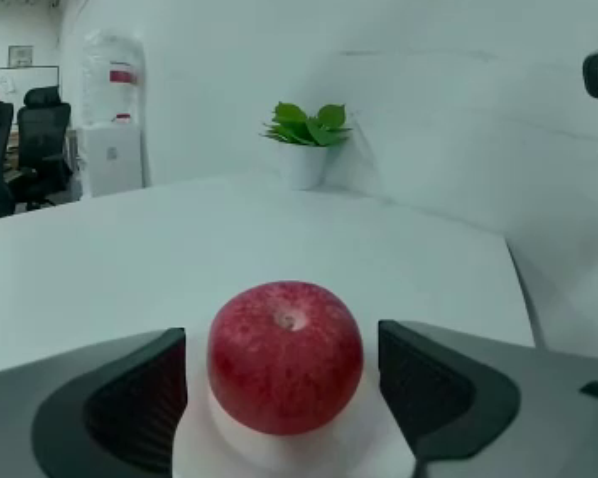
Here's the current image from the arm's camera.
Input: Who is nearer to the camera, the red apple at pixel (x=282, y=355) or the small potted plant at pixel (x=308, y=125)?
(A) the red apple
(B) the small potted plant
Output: (A) the red apple
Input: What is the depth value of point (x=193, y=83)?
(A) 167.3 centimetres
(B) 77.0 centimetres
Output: (B) 77.0 centimetres
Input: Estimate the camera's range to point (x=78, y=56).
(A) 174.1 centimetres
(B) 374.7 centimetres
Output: (A) 174.1 centimetres
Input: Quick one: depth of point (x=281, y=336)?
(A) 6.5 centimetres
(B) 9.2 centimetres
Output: (B) 9.2 centimetres
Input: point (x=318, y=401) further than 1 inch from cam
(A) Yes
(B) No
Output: (A) Yes
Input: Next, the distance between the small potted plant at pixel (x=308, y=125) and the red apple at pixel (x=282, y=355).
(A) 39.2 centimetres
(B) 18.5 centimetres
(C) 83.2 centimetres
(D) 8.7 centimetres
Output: (A) 39.2 centimetres
